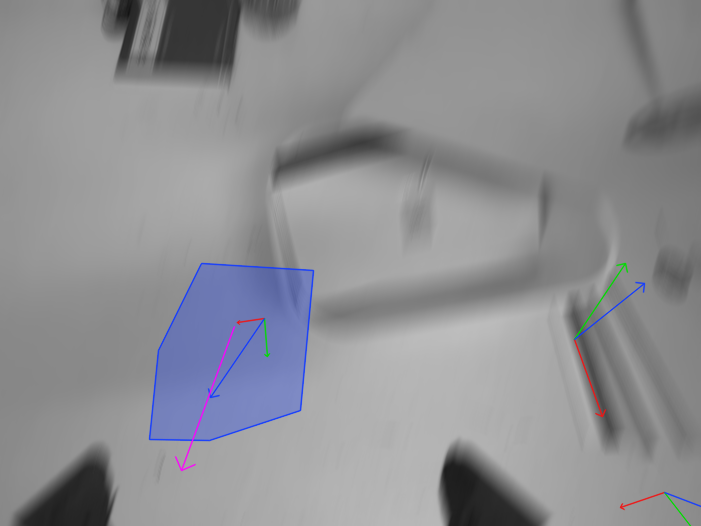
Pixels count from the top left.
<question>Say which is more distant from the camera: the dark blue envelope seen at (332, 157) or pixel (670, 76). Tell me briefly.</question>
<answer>The dark blue envelope seen at (332, 157) is further away.</answer>
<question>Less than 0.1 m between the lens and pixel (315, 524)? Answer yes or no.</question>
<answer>no</answer>
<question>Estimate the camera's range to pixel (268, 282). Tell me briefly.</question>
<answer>About 0.314 m.</answer>
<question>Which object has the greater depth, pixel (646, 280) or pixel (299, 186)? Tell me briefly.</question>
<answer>The more distant is pixel (646, 280).</answer>
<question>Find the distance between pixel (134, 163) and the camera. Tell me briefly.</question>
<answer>The depth is 0.335 m.</answer>
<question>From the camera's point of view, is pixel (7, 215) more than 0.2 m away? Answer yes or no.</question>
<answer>yes</answer>
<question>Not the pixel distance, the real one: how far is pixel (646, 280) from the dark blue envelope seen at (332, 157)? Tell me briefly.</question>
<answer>About 0.296 m, straight-line.</answer>
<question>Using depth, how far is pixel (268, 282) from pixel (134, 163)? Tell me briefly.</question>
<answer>Roughly 0.185 m.</answer>
